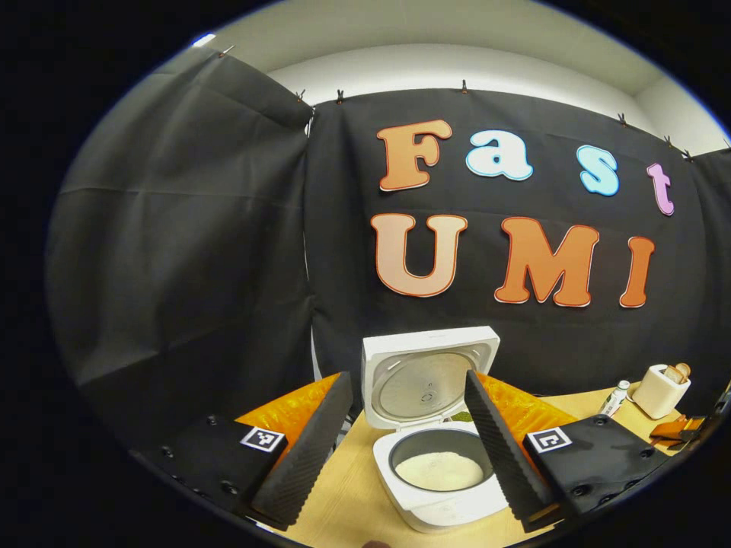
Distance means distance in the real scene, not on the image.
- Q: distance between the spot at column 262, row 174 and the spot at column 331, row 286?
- 52.1 cm
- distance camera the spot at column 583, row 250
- 54.9 cm
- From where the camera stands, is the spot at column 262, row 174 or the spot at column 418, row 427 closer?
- the spot at column 418, row 427
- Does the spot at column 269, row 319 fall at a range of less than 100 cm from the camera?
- yes
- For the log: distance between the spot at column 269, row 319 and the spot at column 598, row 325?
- 113.2 cm
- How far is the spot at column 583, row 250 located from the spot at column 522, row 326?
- 36.3 cm
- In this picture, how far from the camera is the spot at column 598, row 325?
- 52.7 cm
